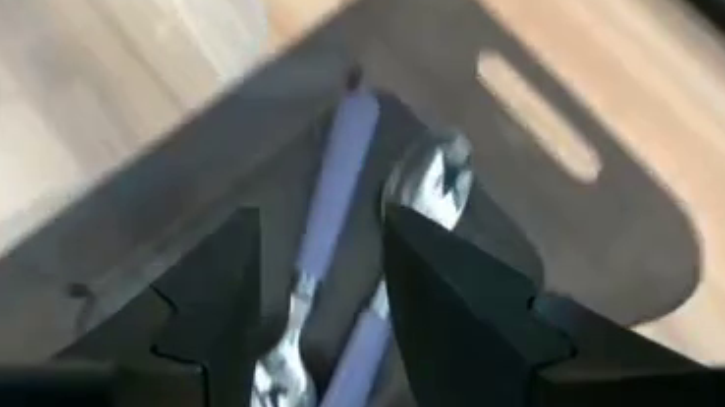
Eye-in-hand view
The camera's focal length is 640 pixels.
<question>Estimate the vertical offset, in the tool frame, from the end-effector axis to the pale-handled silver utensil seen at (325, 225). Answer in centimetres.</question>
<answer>Down 7.7 centimetres.</answer>
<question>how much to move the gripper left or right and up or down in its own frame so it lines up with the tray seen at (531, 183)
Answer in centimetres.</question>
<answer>Right 9.6 centimetres; down 6.0 centimetres.</answer>
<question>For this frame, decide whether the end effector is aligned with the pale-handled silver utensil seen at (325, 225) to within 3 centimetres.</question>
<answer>Nope.</answer>
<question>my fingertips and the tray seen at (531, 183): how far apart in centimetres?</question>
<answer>17.8 centimetres.</answer>
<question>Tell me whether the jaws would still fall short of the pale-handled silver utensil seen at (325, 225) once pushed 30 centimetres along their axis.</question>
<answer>Nope.</answer>
